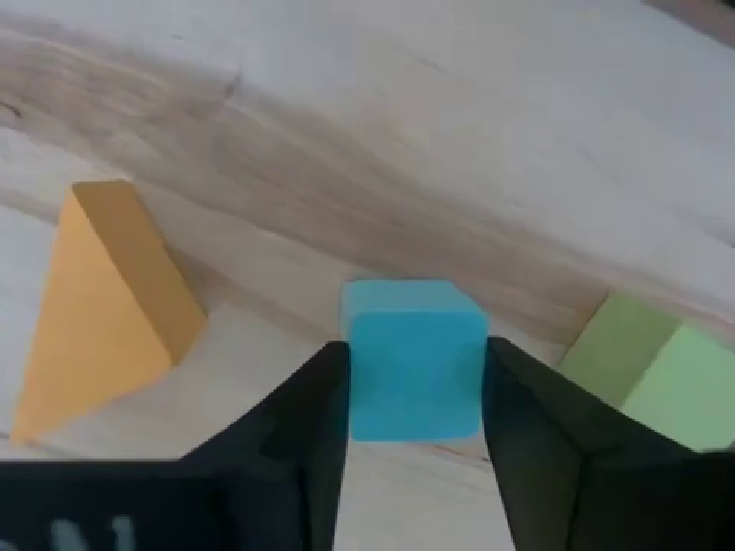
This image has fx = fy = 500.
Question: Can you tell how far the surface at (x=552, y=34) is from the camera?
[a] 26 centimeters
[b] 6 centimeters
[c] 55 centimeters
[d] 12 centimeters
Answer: [d]

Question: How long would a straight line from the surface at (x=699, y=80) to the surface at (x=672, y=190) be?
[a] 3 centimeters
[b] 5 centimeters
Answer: [a]

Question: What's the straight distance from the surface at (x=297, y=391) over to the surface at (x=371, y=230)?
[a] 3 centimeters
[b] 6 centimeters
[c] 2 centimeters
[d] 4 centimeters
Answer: [b]

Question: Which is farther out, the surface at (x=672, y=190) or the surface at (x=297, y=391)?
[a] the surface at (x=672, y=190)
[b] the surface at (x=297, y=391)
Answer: [a]

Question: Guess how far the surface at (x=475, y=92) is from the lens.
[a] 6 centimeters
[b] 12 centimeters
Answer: [b]

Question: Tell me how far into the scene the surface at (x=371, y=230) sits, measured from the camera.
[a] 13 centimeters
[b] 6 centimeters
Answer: [a]

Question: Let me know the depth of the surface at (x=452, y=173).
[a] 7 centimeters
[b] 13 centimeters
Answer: [b]

